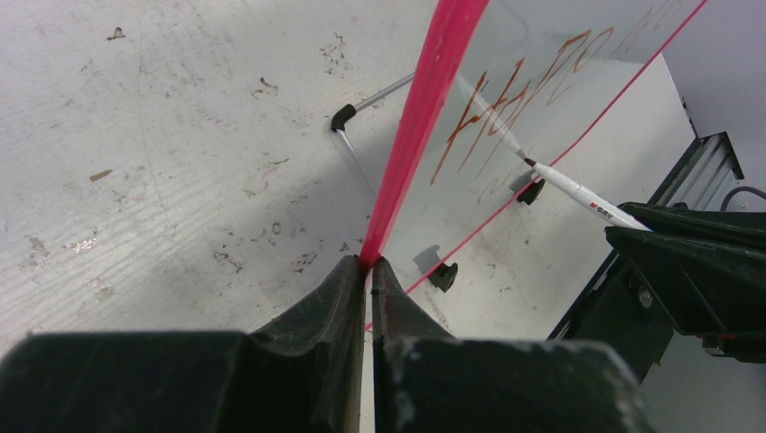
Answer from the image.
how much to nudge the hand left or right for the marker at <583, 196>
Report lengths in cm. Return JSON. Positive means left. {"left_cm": -12.5}
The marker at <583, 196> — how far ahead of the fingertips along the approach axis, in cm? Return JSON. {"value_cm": 7.8}
